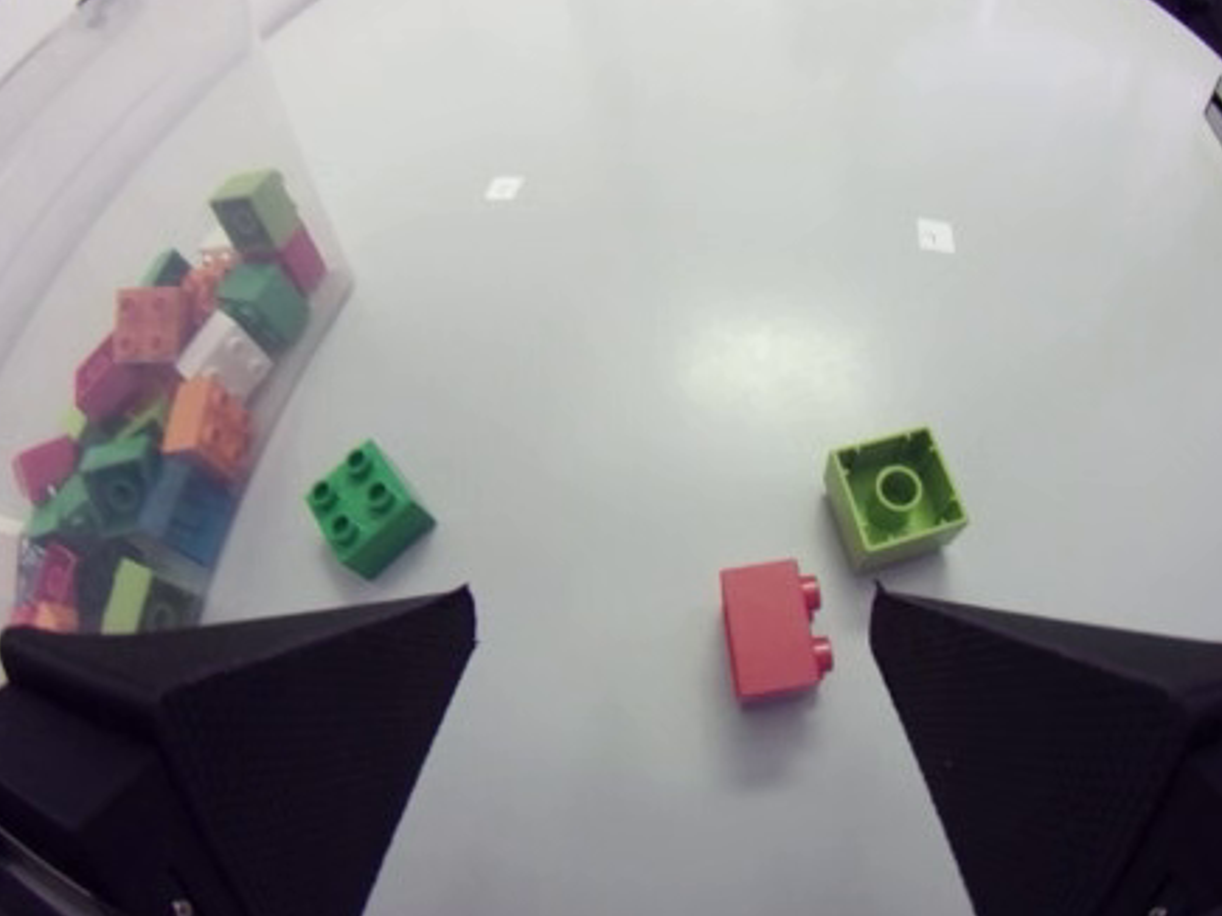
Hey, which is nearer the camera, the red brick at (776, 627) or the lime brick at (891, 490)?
The red brick
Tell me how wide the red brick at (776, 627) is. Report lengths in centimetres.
2.1 centimetres
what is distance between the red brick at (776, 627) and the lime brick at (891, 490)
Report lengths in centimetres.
6.0 centimetres
